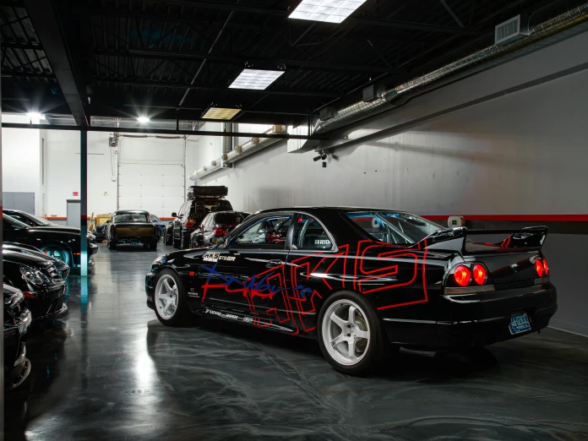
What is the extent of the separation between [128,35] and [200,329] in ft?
16.0

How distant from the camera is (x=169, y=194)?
32.8 meters

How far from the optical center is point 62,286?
5.85 meters

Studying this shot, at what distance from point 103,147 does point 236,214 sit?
20.4m

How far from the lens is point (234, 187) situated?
76.8ft

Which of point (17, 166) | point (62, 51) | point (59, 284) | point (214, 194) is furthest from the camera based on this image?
point (17, 166)

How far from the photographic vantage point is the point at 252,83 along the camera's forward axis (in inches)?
375

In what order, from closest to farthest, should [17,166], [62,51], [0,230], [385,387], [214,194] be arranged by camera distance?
[0,230] → [385,387] → [62,51] → [214,194] → [17,166]

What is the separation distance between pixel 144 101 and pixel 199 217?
6.13 m

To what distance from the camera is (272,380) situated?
13.2 ft

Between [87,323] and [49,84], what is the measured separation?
6844 millimetres

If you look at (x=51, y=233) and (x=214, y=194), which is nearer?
(x=51, y=233)

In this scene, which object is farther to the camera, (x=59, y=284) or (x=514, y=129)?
(x=514, y=129)

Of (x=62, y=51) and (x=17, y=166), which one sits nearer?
(x=62, y=51)

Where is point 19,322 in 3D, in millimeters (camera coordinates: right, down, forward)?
(-1874, 696, 3640)

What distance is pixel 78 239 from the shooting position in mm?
10923

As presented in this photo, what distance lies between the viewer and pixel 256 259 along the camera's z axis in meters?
5.01

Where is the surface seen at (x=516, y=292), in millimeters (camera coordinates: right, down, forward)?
(1656, 537, 3995)

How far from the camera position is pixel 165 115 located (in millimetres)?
12965

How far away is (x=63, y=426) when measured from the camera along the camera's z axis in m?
3.09

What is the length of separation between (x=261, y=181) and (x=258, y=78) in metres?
10.2

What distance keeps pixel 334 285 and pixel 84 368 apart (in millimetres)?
2132

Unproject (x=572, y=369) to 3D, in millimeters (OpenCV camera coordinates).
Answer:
(2333, 1250, 4505)
